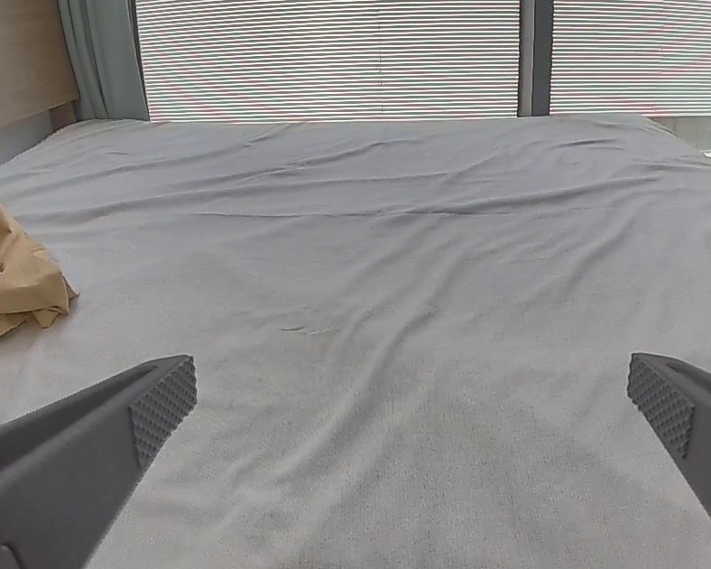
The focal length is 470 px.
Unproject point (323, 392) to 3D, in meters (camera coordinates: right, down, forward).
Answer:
(-0.034, 0.114, 0.513)

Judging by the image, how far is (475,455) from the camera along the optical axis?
1.393 feet

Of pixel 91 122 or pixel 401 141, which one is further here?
pixel 91 122

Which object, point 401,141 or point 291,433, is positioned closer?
point 291,433

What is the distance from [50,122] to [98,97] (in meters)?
0.189

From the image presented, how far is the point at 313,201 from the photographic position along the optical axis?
0.903 m

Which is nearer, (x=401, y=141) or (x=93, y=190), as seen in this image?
(x=93, y=190)

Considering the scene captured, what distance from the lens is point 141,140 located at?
4.230 feet

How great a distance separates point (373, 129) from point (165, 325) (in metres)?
0.901

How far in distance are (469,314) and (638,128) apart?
993mm

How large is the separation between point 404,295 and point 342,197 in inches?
13.32

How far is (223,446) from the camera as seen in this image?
1.525ft

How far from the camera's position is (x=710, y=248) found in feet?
2.046

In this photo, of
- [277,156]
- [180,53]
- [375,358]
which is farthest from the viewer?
[180,53]

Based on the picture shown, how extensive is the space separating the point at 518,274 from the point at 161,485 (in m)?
0.501

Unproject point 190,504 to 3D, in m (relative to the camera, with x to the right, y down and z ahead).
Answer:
(-0.143, 0.198, 0.413)

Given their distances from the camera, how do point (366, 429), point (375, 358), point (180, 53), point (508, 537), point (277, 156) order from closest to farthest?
point (508, 537), point (366, 429), point (375, 358), point (277, 156), point (180, 53)

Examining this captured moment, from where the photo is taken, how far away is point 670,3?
110.3 centimetres

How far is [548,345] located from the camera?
0.524 meters

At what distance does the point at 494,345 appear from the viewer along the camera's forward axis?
53.9 cm

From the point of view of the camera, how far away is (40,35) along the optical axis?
4.095 ft

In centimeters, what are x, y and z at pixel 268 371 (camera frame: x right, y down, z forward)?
(-9.7, 9.9, 54.4)

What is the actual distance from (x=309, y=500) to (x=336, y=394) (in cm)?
12.3
